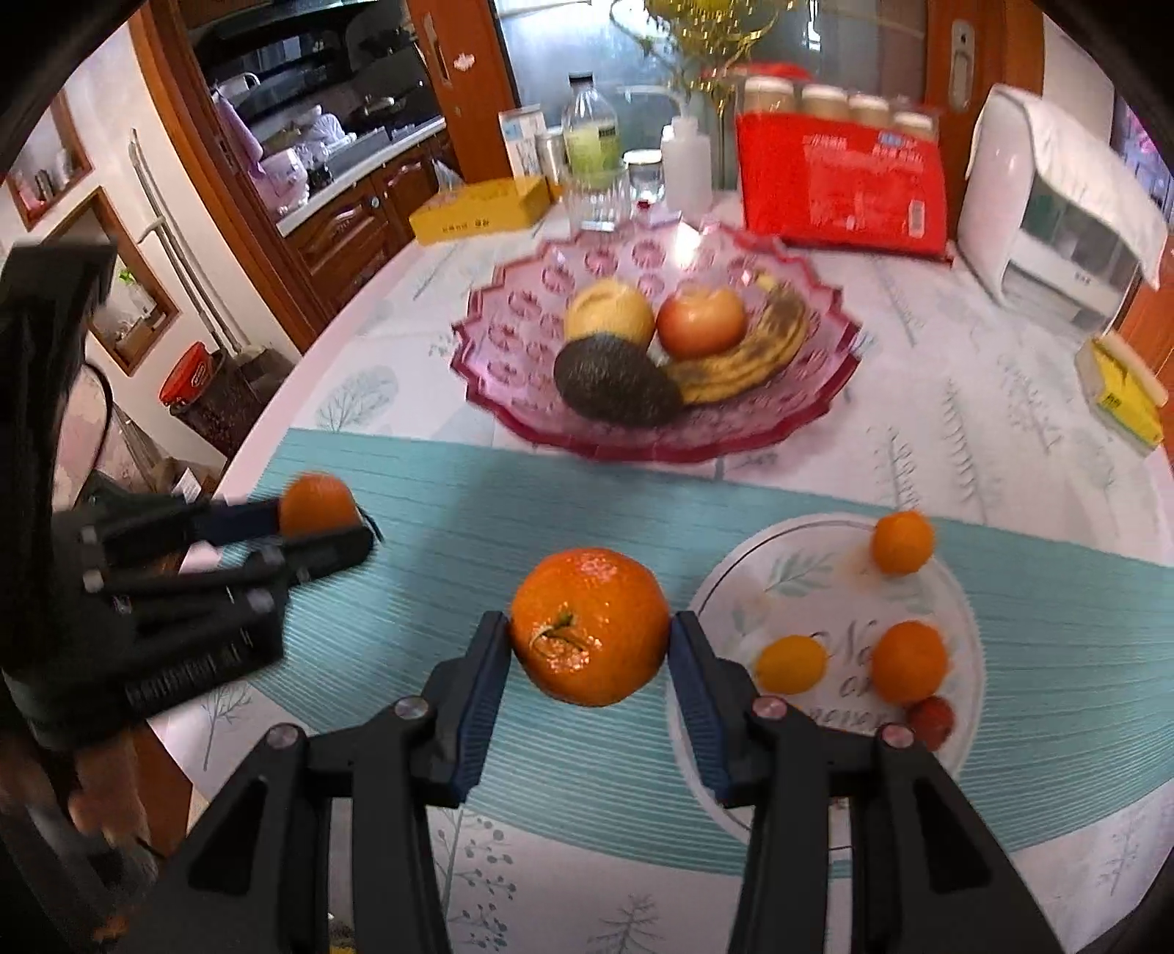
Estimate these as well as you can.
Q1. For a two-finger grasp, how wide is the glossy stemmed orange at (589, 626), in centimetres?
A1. ~4.3 centimetres.

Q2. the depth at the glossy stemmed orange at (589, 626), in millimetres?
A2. ~108 millimetres.

